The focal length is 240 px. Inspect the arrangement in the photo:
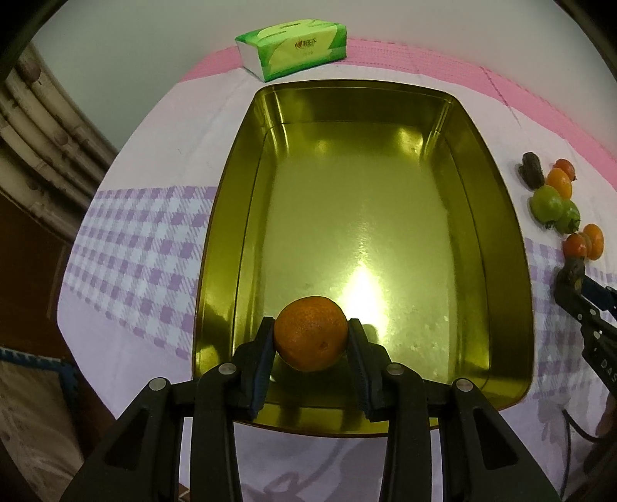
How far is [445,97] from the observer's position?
142 millimetres

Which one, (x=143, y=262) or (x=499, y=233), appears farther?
(x=143, y=262)

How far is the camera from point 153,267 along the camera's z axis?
16.7 centimetres

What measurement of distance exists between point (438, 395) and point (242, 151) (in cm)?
17.3

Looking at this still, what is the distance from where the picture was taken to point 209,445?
0.04m

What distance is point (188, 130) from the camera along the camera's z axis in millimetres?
225

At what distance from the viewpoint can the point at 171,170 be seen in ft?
0.67

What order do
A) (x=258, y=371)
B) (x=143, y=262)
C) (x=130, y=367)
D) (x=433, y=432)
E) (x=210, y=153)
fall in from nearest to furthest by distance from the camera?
(x=258, y=371) → (x=433, y=432) → (x=130, y=367) → (x=143, y=262) → (x=210, y=153)

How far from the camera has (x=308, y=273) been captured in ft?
0.49

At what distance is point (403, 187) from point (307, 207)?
74 millimetres

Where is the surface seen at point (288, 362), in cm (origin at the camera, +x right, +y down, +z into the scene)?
(-1.0, 4.8, 10.6)

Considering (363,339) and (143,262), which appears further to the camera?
(143,262)

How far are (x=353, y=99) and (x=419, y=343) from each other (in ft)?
0.65

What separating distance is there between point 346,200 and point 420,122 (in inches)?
4.63

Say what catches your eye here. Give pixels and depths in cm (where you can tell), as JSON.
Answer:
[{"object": "orange", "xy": [310, 341], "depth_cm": 10.0}, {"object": "gold tin", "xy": [501, 216], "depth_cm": 11.1}, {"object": "green tissue pack", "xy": [292, 48]}]

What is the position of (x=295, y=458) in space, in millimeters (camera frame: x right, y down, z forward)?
(-9, 123, 110)

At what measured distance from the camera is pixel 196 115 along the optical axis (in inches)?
9.32

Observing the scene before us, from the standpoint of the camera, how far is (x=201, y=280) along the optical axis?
0.346 ft
